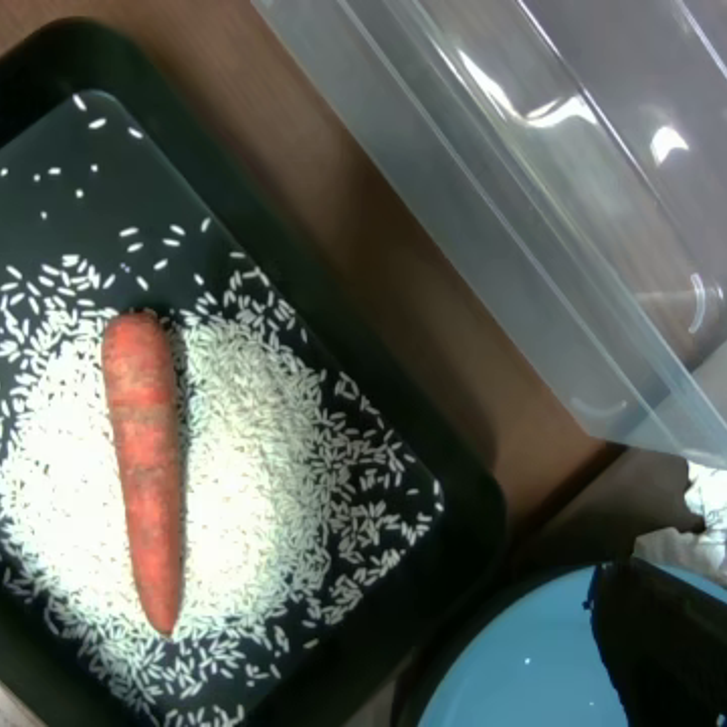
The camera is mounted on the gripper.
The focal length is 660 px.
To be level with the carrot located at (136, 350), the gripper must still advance 15.9 cm.
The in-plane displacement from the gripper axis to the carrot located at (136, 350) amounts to 5.8 cm left and 3.4 cm down.
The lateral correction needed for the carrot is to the left.
